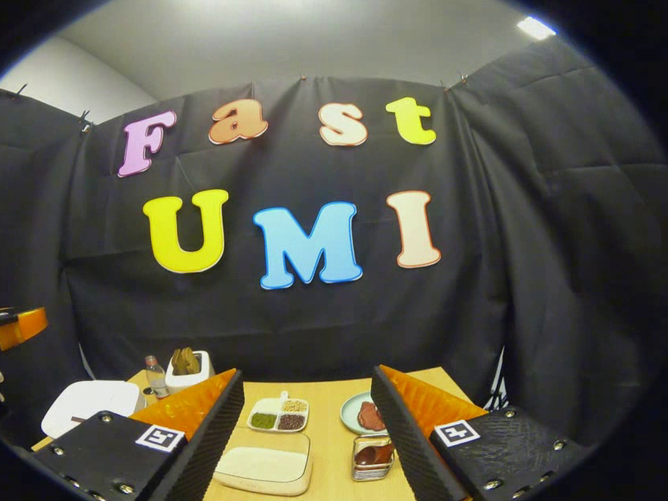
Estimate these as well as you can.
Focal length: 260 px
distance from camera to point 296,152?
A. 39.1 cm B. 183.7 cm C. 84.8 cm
C
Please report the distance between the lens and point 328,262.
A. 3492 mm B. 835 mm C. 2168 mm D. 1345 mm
B
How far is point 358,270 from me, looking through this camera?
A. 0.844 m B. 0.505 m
A
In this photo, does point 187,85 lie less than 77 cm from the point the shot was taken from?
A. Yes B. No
B
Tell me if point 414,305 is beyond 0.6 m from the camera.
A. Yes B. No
A
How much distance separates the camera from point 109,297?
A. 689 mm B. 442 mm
A
